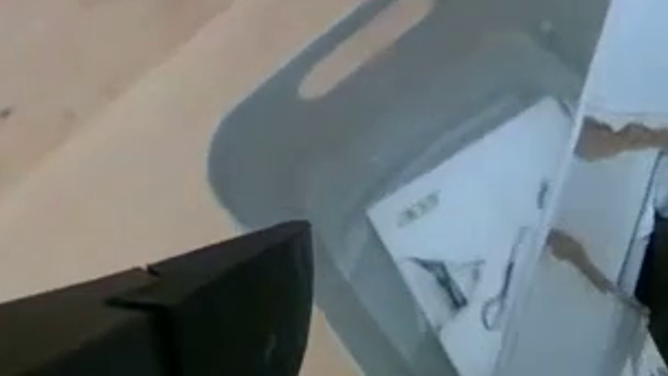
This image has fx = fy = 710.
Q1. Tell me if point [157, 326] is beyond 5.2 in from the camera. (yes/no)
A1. No

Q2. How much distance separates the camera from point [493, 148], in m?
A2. 0.273 m

